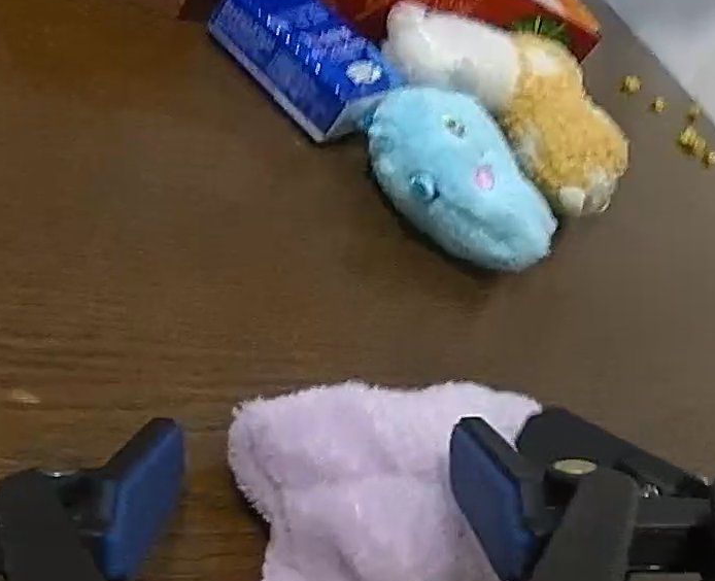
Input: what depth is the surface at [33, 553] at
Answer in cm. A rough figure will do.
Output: 8
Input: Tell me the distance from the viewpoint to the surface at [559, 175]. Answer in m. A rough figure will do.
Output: 0.36
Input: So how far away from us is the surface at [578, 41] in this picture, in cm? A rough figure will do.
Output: 42
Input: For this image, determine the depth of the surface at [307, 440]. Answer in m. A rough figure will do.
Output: 0.16
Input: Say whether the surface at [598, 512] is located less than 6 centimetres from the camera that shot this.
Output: no
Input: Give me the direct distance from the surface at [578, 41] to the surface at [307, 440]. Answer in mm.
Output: 343
